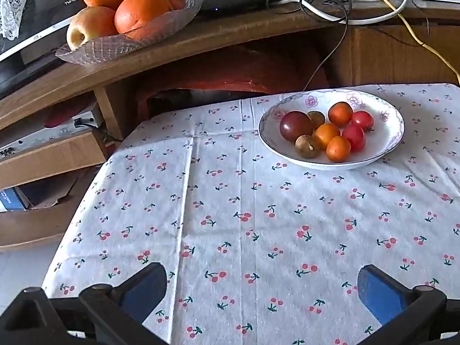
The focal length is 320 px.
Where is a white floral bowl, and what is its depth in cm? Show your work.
Location: (386, 135)
Edges: (258, 132), (404, 127)
Size in pixels = √((404 − 258)² + (132 − 127)²) = 146 px
Actual size ≈ 18.0 cm
Distance from the camera = focal length × actual size ÷ size in pixels = 320 × 18.0 ÷ 146 = 39.5 cm
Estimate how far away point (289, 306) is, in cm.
24.3
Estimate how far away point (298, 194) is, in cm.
34.1
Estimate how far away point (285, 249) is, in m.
0.287
